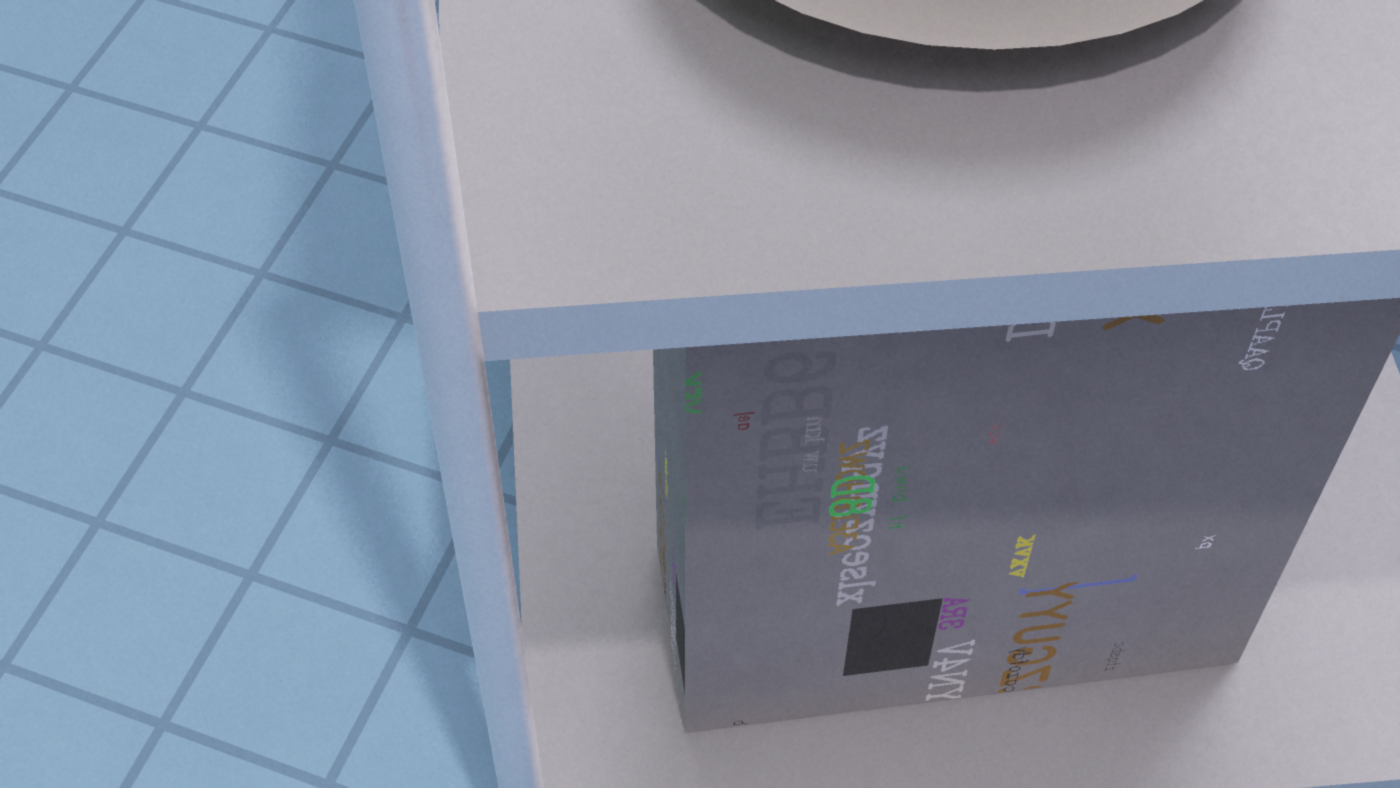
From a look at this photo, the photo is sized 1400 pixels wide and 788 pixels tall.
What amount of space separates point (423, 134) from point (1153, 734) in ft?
1.154

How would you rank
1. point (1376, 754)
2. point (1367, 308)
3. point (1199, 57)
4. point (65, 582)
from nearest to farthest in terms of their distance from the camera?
point (1199, 57) → point (1367, 308) → point (1376, 754) → point (65, 582)

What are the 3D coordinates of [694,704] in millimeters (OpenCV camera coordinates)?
(-2, 89, 557)

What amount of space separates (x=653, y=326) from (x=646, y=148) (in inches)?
1.50

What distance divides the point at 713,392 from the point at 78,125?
39.6 centimetres

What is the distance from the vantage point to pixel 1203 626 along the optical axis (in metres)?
0.563

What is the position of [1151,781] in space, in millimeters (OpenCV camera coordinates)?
(131, 113, 564)

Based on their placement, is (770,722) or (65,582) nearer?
(770,722)

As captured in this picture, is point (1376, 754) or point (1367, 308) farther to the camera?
point (1376, 754)

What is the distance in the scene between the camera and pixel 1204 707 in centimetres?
57.8

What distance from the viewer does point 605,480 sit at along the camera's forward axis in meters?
0.624

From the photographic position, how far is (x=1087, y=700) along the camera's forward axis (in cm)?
57.9

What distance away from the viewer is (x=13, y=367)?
2.188ft

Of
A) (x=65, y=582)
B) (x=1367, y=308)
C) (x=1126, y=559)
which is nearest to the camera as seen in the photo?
(x=1367, y=308)

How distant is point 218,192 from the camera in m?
0.714

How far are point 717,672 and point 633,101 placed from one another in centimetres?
21.2

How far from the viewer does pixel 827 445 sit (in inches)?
18.02

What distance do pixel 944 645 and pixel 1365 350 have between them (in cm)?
15.1

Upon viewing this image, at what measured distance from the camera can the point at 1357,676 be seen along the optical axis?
584mm

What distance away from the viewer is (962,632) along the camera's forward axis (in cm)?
54.5

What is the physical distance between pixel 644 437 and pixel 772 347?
8.44 inches

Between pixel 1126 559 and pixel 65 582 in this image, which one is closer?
pixel 1126 559

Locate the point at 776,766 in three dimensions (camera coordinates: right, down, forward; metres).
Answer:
(0.022, 0.109, 0.566)
